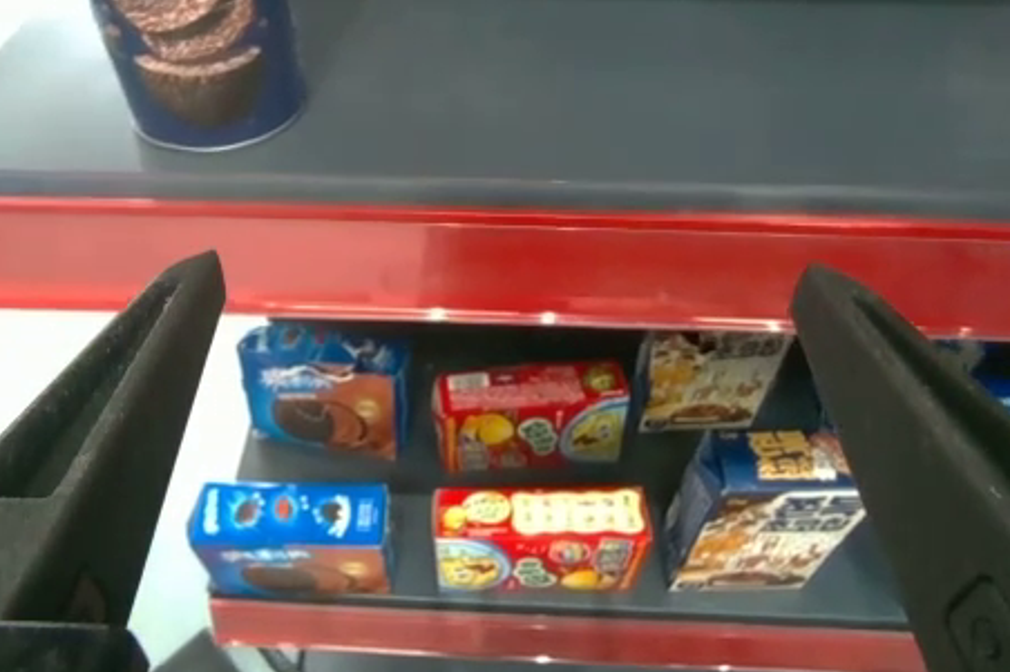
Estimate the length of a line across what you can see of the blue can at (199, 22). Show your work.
Actual size ≈ 5.7 cm
Edge pixels: (106, 38), (286, 8)
Size in the image = √((286 - 106)² + (38 - 8)²) = 182 px
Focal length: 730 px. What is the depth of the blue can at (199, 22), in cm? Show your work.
Distance from the camera = focal length × actual size / size in the image = 730 × 5.7 / 182 = 22.9 cm
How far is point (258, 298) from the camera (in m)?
0.248
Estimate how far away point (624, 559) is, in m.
0.506
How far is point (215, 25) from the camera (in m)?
0.225
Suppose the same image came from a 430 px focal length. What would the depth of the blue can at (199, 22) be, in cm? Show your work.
Distance from the camera = focal length × actual size / size in the image = 430 × 5.7 / 182 = 13.5 cm
